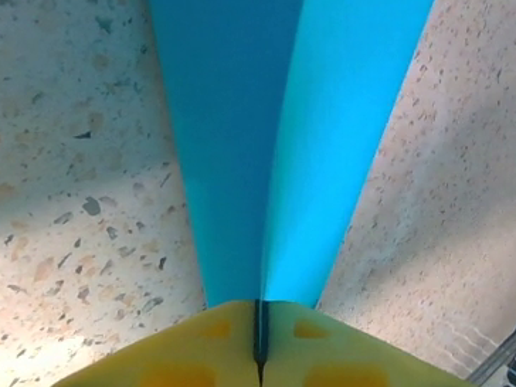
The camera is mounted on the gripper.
Q1. Please estimate the fingertips' distance from the paper plane at [268, 101].
A. 3.0 inches
B. 1.5 inches
C. 11.6 inches
D. 5.9 inches
A1. B

